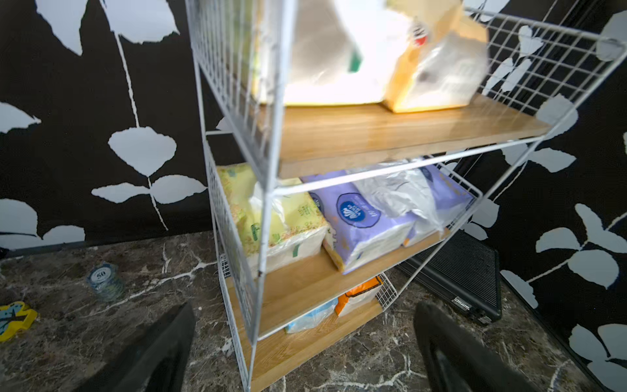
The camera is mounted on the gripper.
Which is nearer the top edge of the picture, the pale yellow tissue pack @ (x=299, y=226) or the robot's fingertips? The pale yellow tissue pack @ (x=299, y=226)
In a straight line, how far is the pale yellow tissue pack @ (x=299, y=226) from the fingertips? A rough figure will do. Approx. 13 centimetres
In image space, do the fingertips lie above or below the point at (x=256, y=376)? Above
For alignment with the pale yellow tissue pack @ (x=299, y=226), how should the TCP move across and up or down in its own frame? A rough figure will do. Left: 1 centimetre, then down: 4 centimetres
